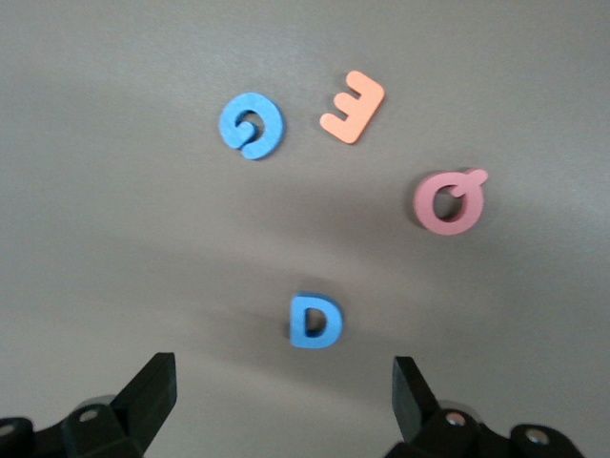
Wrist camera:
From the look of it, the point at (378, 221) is 199 mm from the camera.
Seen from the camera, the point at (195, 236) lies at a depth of 211 mm.
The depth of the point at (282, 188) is 201 mm.
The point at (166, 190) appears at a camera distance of 208 mm.
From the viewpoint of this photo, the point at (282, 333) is 218 mm away.
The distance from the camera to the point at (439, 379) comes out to 213 mm.
